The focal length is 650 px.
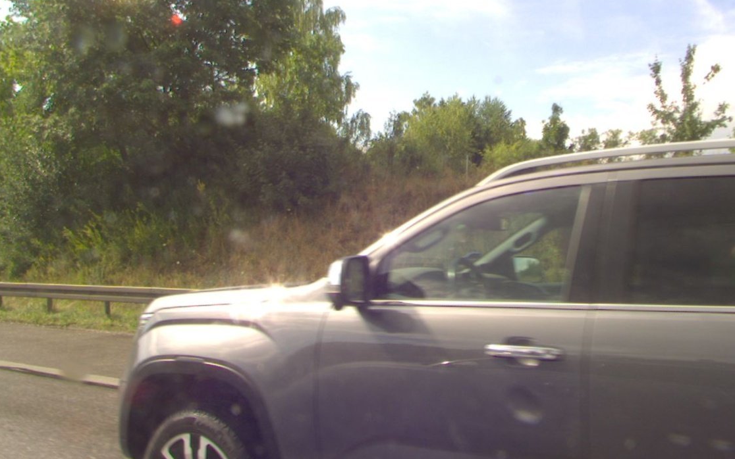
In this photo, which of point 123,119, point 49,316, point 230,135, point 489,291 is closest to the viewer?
point 489,291

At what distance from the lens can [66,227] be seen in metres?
19.4

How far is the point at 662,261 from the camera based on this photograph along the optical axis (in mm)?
2063

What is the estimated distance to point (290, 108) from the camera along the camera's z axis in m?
19.6

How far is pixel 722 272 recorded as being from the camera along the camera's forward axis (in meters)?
1.93

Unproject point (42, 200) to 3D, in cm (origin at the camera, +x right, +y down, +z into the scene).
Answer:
(-1074, -93, 2186)

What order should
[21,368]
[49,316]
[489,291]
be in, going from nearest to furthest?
[489,291]
[21,368]
[49,316]

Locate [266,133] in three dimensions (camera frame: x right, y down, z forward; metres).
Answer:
(-2.91, -2.67, 18.95)

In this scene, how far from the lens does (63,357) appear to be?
29.8 ft

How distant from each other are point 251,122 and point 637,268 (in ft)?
70.8

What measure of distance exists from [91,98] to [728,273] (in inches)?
820

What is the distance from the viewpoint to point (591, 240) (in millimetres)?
2498

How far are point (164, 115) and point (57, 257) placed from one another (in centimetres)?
548

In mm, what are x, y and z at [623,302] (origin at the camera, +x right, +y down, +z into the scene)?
(837, 231, 2076)

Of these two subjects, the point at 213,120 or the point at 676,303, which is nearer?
the point at 676,303

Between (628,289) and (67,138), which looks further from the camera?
(67,138)

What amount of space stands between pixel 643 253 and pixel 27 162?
922 inches

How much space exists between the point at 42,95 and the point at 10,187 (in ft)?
10.3

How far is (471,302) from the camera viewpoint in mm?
2545

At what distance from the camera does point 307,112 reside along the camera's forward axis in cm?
1931

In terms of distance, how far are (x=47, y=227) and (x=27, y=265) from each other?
1.40 m

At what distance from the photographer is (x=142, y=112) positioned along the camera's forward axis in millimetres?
20752

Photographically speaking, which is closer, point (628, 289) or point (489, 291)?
point (628, 289)
